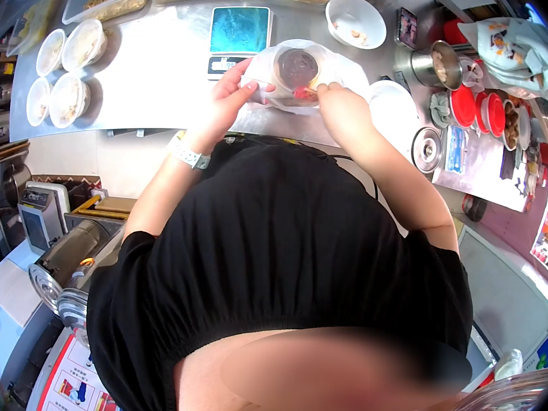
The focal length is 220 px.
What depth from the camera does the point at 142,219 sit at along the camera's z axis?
0.31 m

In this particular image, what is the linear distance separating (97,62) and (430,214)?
0.88 meters

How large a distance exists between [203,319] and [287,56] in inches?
17.38

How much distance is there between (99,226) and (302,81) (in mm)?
1231

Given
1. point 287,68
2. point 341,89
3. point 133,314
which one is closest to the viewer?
point 133,314

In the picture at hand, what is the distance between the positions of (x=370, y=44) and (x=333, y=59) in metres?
0.24

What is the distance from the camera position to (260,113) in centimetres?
51.3

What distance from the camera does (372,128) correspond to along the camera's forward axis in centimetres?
28.2

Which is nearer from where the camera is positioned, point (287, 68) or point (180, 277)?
point (180, 277)

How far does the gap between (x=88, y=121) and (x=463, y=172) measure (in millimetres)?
1284

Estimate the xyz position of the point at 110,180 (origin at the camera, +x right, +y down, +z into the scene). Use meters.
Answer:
(-1.139, -0.179, 1.207)

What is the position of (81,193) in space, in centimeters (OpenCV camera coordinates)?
(-162.1, -10.3, 131.1)

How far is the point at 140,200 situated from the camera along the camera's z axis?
31.7 centimetres

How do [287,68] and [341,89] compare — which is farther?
[287,68]

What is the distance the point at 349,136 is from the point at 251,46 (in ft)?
1.09

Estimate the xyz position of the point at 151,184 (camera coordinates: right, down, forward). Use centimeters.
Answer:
(-19.7, -3.5, 31.2)

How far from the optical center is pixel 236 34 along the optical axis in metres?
0.39

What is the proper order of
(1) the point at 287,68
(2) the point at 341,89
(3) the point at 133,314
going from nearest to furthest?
(3) the point at 133,314
(2) the point at 341,89
(1) the point at 287,68

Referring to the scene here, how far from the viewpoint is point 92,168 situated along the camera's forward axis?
3.818ft

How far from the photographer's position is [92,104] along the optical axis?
0.43 metres

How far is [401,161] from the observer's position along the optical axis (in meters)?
0.28

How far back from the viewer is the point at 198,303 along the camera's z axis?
0.506 feet
